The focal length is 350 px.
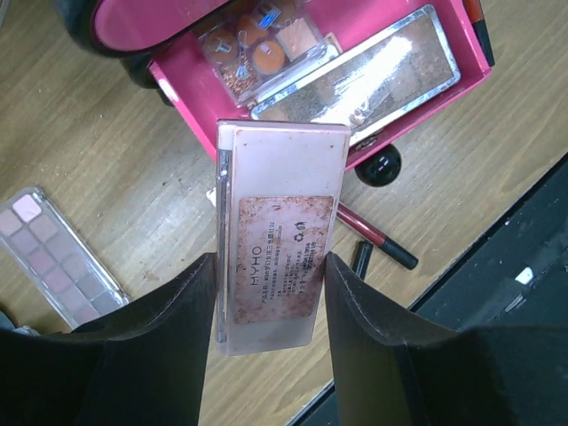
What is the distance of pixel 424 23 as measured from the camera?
0.209 metres

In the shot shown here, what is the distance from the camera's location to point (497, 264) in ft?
1.067

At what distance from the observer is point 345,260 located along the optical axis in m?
0.317

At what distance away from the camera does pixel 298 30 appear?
20.8 cm

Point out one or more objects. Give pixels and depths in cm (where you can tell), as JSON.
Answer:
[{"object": "pink palette", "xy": [282, 204], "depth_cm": 12.6}, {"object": "lip tube", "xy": [377, 240], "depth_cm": 30.4}, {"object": "wooden table", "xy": [133, 160], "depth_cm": 29.7}, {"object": "open pink drawer", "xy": [177, 84], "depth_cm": 19.9}, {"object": "mauve palette", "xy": [58, 258], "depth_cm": 29.9}, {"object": "clear-lidded palette", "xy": [261, 49]}]

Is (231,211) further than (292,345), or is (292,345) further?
(292,345)

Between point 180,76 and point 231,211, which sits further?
point 180,76

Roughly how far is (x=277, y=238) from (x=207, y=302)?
0.113ft

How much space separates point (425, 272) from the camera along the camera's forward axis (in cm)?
32.2

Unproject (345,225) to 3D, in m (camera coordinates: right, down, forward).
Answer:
(0.053, 0.008, 0.313)

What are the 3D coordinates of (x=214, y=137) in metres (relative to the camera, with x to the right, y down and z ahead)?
(-0.044, -0.049, 0.210)

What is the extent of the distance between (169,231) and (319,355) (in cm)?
18.1

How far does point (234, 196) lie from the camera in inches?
4.76

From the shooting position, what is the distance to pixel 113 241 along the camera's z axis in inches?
11.98

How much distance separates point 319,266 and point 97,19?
12.6 centimetres

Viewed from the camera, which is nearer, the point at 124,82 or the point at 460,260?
the point at 124,82

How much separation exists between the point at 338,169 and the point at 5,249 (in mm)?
319

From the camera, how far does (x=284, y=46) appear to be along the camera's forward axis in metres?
0.209
